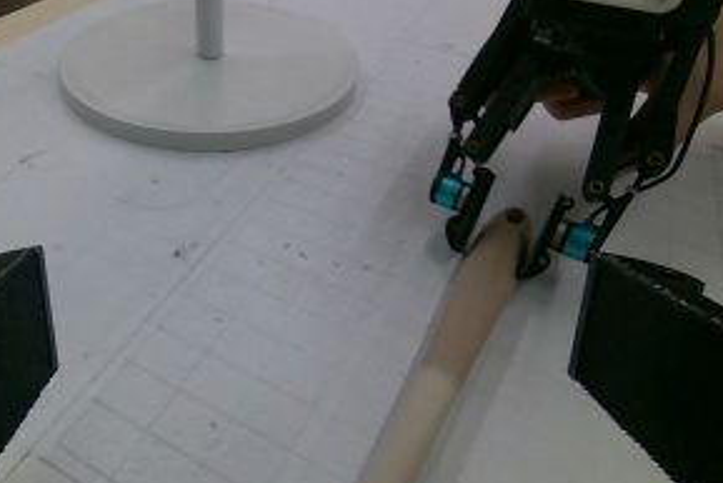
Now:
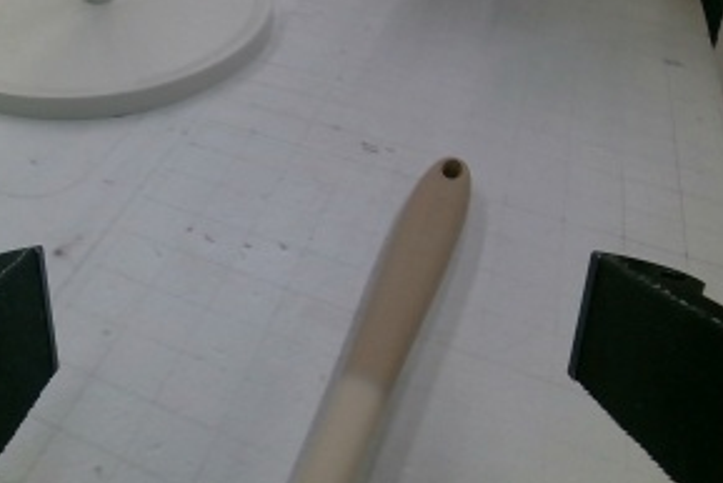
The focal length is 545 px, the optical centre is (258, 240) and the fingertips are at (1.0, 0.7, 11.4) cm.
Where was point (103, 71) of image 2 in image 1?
[215, 113]
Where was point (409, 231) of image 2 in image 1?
[478, 262]
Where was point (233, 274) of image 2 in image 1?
[324, 285]
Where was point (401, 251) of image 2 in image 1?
[471, 277]
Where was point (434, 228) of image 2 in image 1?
[500, 261]
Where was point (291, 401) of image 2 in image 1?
[374, 390]
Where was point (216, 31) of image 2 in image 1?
[310, 89]
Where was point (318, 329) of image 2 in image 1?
[397, 336]
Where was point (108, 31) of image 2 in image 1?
[218, 82]
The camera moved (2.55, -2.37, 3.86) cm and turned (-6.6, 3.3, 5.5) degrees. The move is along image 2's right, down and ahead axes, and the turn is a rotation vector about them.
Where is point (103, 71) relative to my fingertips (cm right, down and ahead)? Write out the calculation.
In image 1: (215, 113)
Lens distortion: small
Corrected for the turn = (215, 113) rotated by (6.6, -3.3, -5.5) degrees = (166, 50)
Shift in x = 166 - 103 = 63 px
Pixels from centre = 166 - 258 = -92 px
Depth = (focal length * move right - pixels from centre * move ahead) / shift = (545 * 2.55 - (-92) * 3.86) / 63 = (1389.75 - (-355.12)) / 63 = 1744.87 / 63 = 27.7 cm
Right of the camera = (x - centre x) * depth / focal length = (103 - 258) * 27.7 / 545 = -7.9 cm
Down from the camera = (y - centre y) * depth / focal length = (71 - 240) * 27.7 / 545 = -8.6 cm
From the fingertips = (right, down, depth) - fingertips = (-7.9, -8.6, 27.7) - (1.0, 0.7, 11.4) = (-8.9, -9.3, 16.3) cm
Is that point where the fingertips would close? no
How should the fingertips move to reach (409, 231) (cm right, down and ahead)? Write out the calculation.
In image 1: (478, 262)
Lens distortion: small
Corrected for the turn = (478, 262) rotated by (6.6, -3.3, -5.5) degrees = (441, 180)
Shift in y = 180 - 231 = -51 px
Pixels from centre = 180 - 240 = -60 px
Depth = (focal length * move down - pixels from centre * move ahead) / shift = (545 * (-2.37) - (-60) * 3.86) / (-51) = (-1291.65 - (-231.6)) / (-51) = -1060.05 / (-51) = 20.8 cm
Right of the camera = (x - centre x) * depth / focal length = (409 - 258) * 20.8 / 545 = 5.8 cm
Down from the camera = (y - centre y) * depth / focal length = (231 - 240) * 20.8 / 545 = -0.3 cm
From the fingertips = (right, down, depth) - fingertips = (5.8, -0.3, 20.8) - (1.0, 0.7, 11.4) = (4.8, -1.0, 9.4) cm
Is that point where the fingertips would close? no
